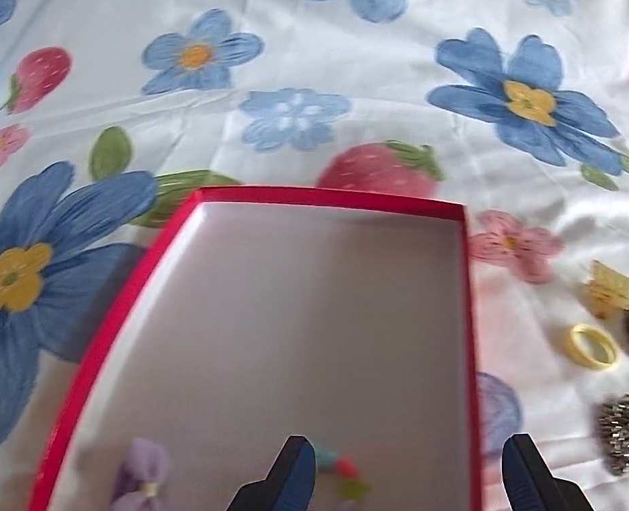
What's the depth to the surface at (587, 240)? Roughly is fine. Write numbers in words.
thirty centimetres

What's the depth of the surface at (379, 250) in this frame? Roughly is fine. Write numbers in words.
twenty-nine centimetres

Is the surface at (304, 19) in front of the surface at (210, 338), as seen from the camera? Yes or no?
no

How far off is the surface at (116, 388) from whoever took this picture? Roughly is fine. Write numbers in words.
twenty-three centimetres

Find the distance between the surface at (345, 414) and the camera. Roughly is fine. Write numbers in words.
twenty centimetres

